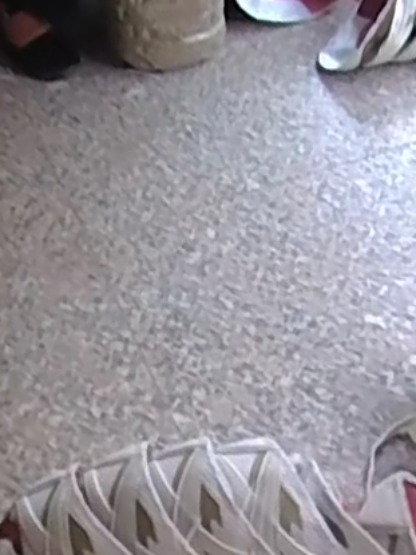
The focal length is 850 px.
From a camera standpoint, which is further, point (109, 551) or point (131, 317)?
point (131, 317)

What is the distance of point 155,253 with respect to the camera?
3.383 feet

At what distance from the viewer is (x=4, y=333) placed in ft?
3.100

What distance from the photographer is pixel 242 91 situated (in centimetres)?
129.1

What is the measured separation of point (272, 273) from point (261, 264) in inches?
0.80

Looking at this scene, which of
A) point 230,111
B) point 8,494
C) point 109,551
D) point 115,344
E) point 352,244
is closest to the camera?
point 109,551

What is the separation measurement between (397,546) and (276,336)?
0.327 meters

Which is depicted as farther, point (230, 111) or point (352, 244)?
point (230, 111)

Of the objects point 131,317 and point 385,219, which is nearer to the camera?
point 131,317

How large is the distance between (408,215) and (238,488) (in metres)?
0.525

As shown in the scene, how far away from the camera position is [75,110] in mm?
1273

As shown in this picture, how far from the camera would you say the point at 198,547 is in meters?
0.650

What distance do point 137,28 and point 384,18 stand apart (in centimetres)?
37.8

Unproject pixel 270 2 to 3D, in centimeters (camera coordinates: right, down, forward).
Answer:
(10.9, -47.6, 143.5)

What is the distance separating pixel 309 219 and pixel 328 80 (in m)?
0.329

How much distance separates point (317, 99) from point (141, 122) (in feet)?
0.873

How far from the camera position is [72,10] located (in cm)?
135.1

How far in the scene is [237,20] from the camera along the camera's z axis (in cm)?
141.9

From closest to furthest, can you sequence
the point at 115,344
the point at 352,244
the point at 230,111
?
the point at 115,344, the point at 352,244, the point at 230,111

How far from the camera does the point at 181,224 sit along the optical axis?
3.493 ft

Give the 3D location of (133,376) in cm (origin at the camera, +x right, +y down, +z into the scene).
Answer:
(-7.9, 10.3, 90.0)

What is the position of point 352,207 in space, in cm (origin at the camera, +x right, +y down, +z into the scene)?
(18.3, -8.9, 108.4)

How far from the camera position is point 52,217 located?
3.564ft
